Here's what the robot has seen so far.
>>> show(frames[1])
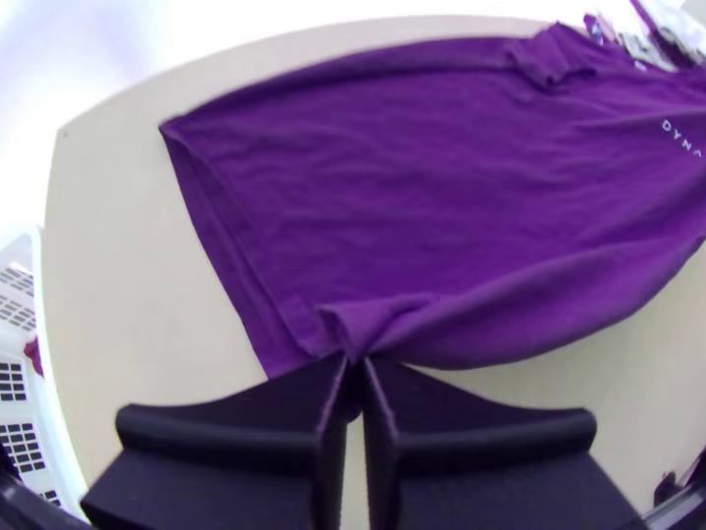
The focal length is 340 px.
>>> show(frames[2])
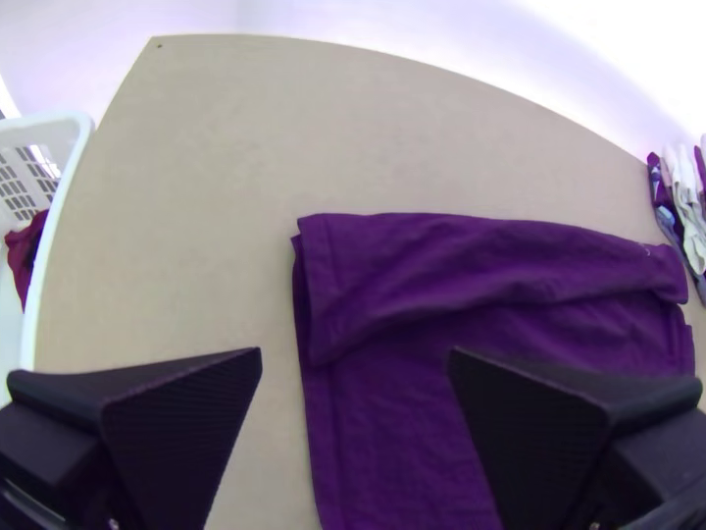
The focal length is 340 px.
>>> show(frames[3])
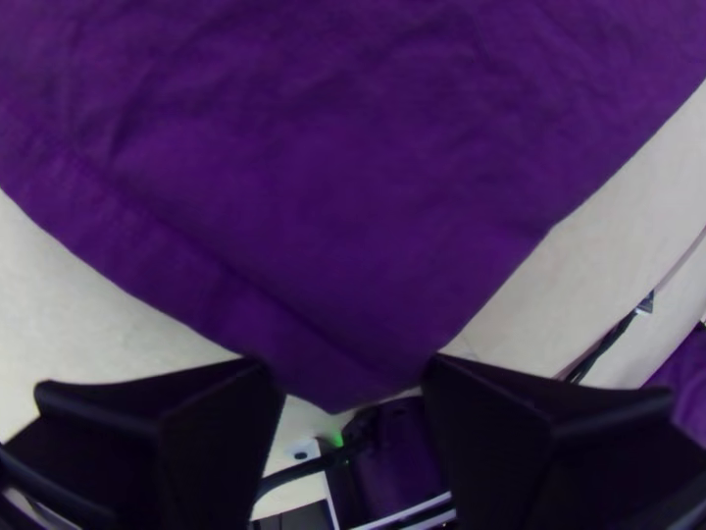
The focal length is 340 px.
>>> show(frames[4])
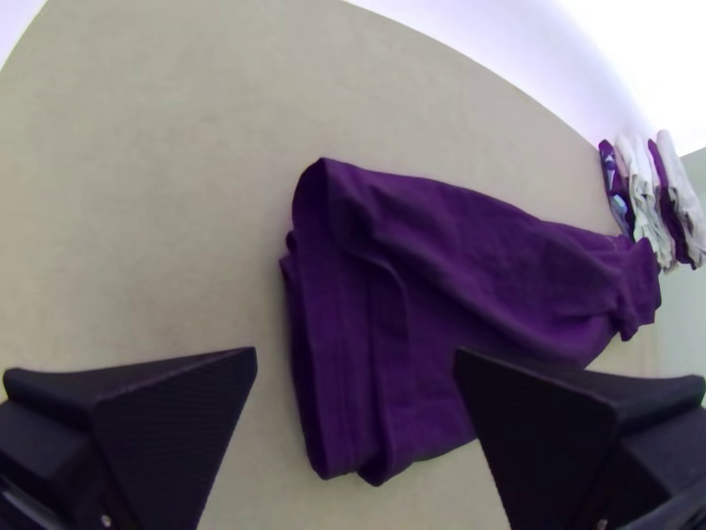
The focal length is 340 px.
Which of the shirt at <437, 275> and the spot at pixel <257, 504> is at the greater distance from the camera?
The shirt at <437, 275> lies farther out.

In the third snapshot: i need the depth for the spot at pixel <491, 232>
It's 102 mm away.

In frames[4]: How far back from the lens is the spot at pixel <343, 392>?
Looks like 173 mm.

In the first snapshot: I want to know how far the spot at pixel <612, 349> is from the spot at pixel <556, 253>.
Looks like 123 mm.

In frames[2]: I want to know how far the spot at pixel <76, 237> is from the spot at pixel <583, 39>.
Roughly 704 mm in a straight line.

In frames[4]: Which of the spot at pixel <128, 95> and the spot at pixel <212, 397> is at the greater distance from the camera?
The more distant is the spot at pixel <128, 95>.

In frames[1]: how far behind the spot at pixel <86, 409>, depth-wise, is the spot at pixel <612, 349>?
It's 38 mm farther away.

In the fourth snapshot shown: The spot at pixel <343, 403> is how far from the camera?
Its depth is about 172 mm.

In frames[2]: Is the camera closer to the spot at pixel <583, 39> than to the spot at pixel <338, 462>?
No

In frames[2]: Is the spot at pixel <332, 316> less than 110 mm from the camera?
No

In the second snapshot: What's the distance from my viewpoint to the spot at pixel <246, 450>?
About 212 mm from the camera.

